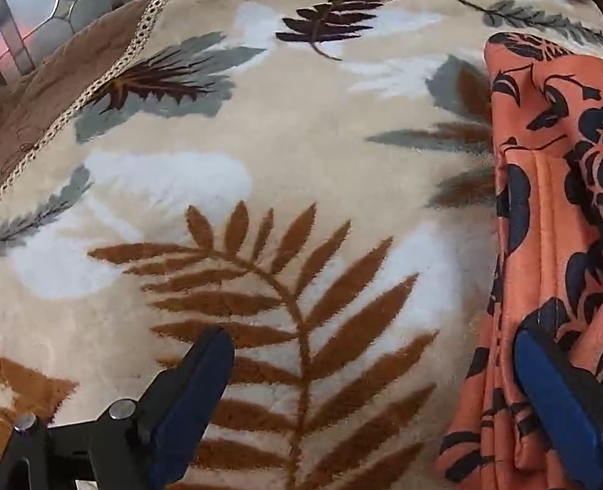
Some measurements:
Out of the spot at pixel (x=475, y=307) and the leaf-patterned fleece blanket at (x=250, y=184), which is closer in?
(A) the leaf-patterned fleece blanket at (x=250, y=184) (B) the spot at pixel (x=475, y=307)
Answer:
B
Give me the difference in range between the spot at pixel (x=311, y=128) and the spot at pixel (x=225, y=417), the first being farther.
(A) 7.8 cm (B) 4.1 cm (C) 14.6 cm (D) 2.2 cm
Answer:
A
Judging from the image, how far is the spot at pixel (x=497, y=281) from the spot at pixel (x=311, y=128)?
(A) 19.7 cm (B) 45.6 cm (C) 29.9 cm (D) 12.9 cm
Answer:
D
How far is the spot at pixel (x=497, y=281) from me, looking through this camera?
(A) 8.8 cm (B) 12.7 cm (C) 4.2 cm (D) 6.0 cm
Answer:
B
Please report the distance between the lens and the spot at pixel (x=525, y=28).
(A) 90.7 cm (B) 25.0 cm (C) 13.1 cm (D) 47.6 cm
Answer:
B
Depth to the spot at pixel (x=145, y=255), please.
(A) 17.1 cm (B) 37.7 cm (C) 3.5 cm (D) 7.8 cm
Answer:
A
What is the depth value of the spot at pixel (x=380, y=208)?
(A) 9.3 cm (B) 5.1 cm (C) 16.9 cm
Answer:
C
